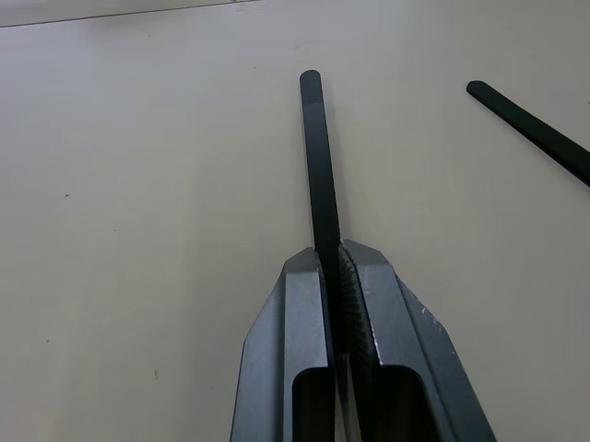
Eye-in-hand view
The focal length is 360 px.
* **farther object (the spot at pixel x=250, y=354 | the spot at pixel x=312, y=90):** the spot at pixel x=312, y=90
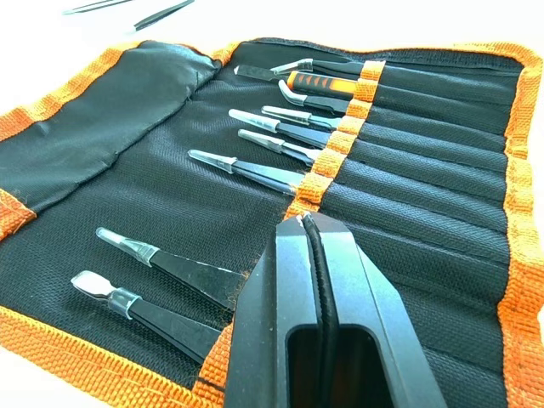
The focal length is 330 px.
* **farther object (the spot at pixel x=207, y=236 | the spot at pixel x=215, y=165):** the spot at pixel x=215, y=165
